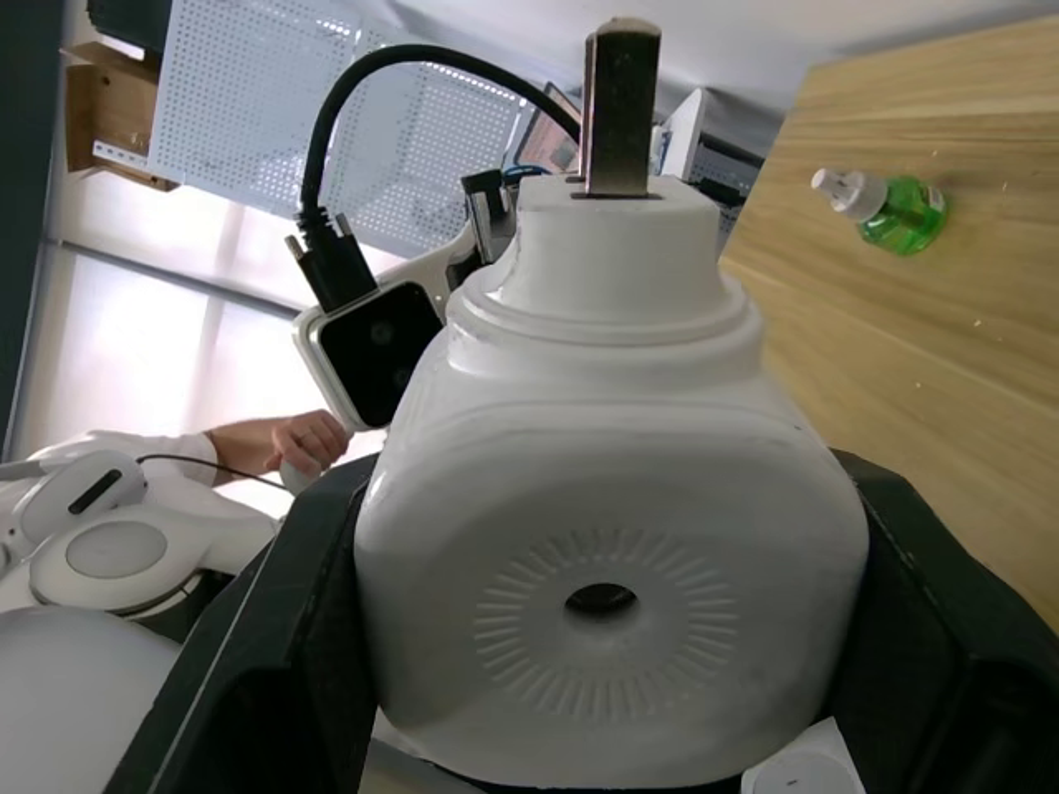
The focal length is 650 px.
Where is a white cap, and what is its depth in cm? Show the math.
Position in the image: (857, 194)
Endpoints: (816, 174), (880, 206)
Size in pixels = √((880 - 816)² + (206 - 174)²) = 72 px
Real size ≈ 4.4 cm
Distance from the camera = focal length × real size / size in pixels = 650 × 4.4 / 72 = 39.7 cm
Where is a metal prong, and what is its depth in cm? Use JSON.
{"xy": [622, 50], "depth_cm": 6.6}
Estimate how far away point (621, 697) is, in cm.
7.8
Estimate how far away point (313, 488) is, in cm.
8.1
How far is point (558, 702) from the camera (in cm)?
7.7
